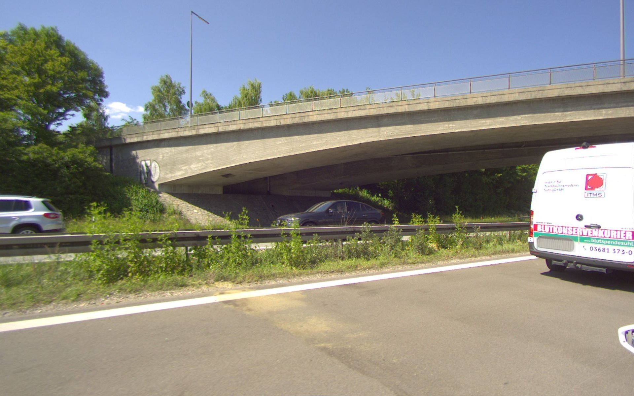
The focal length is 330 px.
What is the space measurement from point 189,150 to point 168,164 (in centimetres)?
255

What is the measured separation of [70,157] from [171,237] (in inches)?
888

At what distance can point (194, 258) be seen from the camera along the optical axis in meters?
6.43

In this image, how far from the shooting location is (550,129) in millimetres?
21040

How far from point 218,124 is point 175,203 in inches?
288

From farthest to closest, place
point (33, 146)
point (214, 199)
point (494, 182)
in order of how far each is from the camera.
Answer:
point (494, 182), point (214, 199), point (33, 146)

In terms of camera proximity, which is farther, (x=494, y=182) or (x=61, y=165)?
(x=494, y=182)

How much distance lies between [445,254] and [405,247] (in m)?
1.12

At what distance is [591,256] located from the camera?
4.68m

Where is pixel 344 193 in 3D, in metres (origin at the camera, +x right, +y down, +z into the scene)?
(3.08, -0.81, 39.53)

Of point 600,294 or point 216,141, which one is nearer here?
point 600,294

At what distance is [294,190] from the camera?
119ft

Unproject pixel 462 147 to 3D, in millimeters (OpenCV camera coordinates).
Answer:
(12923, -4604, 29437)

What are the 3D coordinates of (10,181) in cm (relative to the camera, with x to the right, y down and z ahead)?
(-2058, -123, 2164)

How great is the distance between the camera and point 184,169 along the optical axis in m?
28.0

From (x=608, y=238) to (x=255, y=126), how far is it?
23630 mm

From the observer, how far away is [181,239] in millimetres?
6565

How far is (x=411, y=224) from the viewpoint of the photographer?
984cm

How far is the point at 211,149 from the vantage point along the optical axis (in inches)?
1063

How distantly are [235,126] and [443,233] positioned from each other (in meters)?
19.1

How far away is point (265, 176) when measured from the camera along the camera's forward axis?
36.3 m

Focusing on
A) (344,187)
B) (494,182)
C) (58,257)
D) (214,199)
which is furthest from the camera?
(494,182)

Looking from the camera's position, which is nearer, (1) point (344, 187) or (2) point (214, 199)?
(2) point (214, 199)
